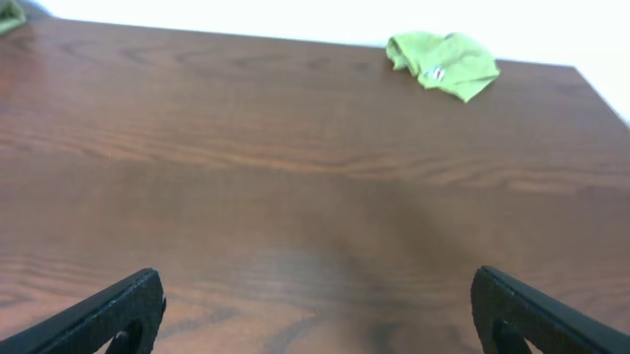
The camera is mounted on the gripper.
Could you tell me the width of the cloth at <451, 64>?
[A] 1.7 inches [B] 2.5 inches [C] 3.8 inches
C
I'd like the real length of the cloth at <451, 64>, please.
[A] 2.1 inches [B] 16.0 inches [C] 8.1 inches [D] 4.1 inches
C
